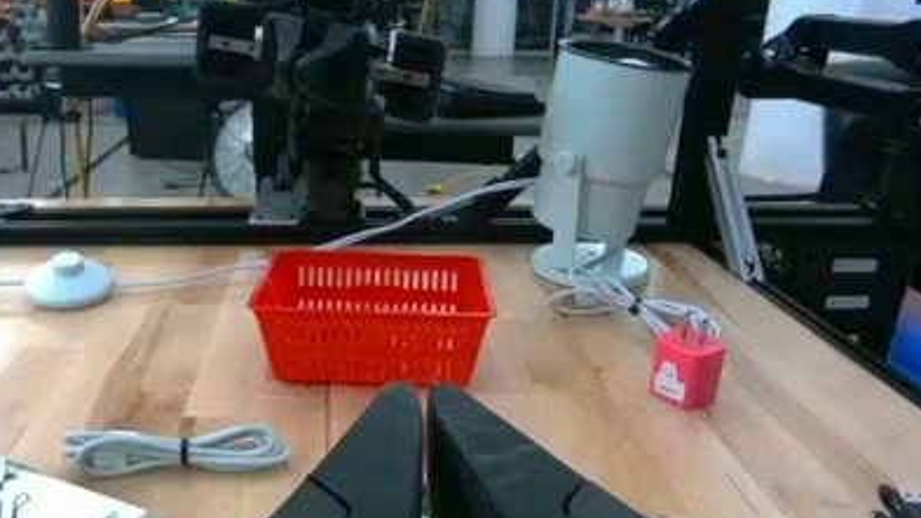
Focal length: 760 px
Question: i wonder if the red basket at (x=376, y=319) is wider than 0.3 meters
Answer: No.

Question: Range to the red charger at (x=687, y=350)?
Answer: I'd say 47.8 centimeters.

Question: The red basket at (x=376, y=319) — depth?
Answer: Maybe 49.1 centimeters.

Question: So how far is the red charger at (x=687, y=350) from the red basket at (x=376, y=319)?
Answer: 19.8 centimeters or so.

